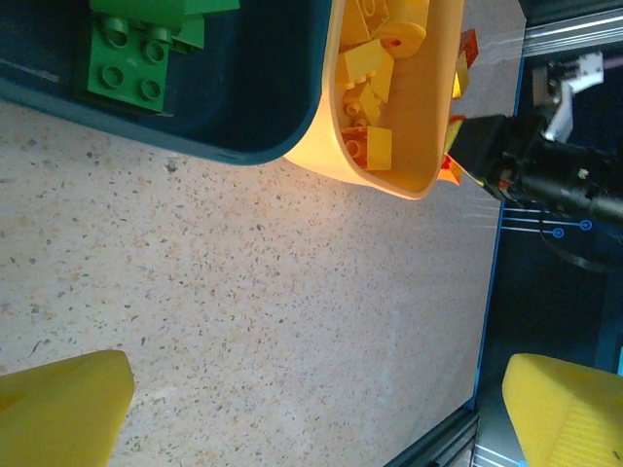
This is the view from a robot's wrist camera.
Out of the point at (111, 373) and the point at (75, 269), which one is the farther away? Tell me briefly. The point at (75, 269) is further.
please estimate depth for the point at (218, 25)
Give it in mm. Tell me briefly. Roughly 207 millimetres.
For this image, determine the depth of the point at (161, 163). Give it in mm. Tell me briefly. The depth is 196 millimetres.
